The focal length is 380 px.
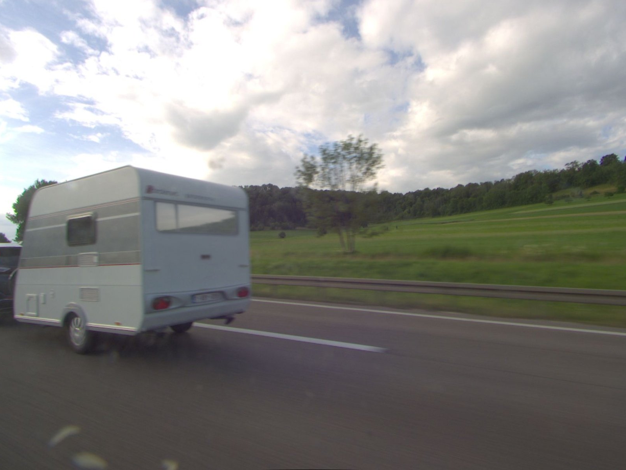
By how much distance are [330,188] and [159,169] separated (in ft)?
95.0

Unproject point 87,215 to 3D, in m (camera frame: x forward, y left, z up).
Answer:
(5.36, 3.17, 0.27)

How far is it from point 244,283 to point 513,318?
7168 mm

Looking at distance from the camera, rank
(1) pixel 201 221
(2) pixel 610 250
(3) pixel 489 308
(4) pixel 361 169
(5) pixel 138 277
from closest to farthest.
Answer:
(1) pixel 201 221
(5) pixel 138 277
(3) pixel 489 308
(2) pixel 610 250
(4) pixel 361 169

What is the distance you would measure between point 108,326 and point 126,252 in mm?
1003

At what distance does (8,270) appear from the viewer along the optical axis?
7121mm

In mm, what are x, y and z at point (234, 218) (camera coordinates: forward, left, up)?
(4840, 984, 199)

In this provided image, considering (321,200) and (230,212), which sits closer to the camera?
(230,212)

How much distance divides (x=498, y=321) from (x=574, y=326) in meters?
1.43

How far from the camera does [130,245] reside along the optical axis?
481 cm

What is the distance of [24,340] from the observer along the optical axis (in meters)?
6.33

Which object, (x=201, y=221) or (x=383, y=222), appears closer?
(x=201, y=221)

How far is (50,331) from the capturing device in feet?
23.0

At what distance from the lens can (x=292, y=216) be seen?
5862 mm

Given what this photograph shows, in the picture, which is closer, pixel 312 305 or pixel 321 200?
pixel 312 305

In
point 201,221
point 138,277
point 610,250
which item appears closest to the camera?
point 201,221

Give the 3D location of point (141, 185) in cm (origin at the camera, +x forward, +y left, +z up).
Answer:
(477, 214, 59)

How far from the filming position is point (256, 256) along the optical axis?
16.4 ft

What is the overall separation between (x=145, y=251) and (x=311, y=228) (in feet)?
85.5

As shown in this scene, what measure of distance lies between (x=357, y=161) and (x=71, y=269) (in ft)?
84.1

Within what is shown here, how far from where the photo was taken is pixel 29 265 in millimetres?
7119

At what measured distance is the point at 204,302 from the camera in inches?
164

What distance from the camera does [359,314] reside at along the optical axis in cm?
937
